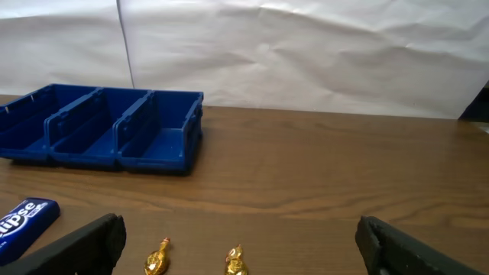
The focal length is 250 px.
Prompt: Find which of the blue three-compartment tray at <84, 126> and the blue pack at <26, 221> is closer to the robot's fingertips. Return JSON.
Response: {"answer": "blue pack"}

